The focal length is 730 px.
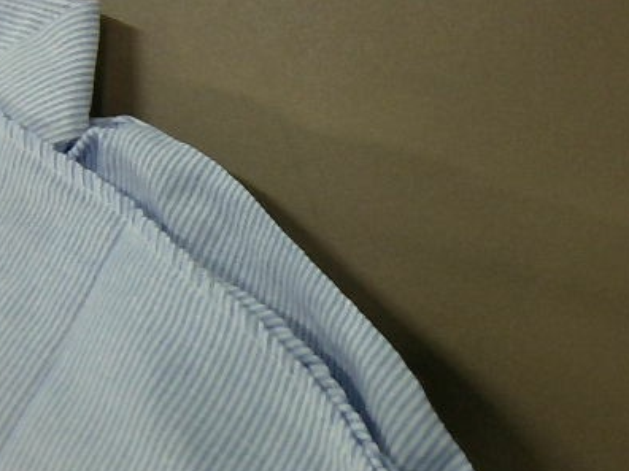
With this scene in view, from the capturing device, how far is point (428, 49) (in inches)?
8.06

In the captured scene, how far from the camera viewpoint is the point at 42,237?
8.45 inches

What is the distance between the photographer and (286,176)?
216 millimetres

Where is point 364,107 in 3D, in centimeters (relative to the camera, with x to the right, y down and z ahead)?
(1.4, -3.7, 21.0)

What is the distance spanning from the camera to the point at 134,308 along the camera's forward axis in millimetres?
196

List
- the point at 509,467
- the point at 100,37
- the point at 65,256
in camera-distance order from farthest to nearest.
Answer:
the point at 100,37 → the point at 65,256 → the point at 509,467

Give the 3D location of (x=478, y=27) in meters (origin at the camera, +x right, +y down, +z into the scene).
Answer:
(0.045, -0.057, 0.199)

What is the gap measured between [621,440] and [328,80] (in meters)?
0.126

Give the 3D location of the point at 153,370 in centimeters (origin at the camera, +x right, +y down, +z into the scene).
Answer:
(-4.0, 3.4, 18.7)

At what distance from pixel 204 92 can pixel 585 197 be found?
11.7cm

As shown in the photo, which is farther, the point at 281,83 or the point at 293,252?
the point at 281,83

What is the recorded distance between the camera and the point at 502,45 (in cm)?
19.6

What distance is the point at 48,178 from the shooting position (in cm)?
21.7

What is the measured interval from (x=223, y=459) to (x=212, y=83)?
113 millimetres

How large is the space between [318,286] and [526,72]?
0.261ft

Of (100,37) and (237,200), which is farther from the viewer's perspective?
(100,37)

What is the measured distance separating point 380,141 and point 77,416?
0.109m

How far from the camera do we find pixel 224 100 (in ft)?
0.736

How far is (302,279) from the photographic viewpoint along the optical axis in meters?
0.187

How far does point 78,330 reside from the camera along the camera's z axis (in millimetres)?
203

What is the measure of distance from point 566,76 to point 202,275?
0.107m

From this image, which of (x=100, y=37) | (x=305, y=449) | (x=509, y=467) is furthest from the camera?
(x=100, y=37)

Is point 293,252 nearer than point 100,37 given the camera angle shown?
Yes
